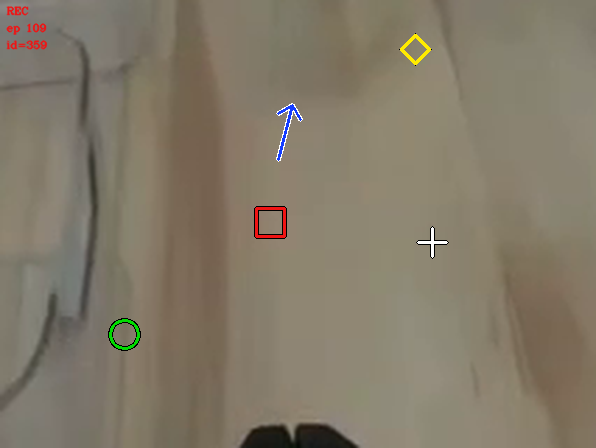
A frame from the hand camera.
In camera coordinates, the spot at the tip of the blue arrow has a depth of 17.8 inches.
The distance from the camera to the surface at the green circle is 14.2 inches.
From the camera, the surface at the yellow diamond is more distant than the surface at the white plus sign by 3.5 inches.
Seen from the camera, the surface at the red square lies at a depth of 15.7 inches.
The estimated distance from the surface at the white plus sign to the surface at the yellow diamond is 5.1 inches.
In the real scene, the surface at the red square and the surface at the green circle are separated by 3.2 inches, point to point.
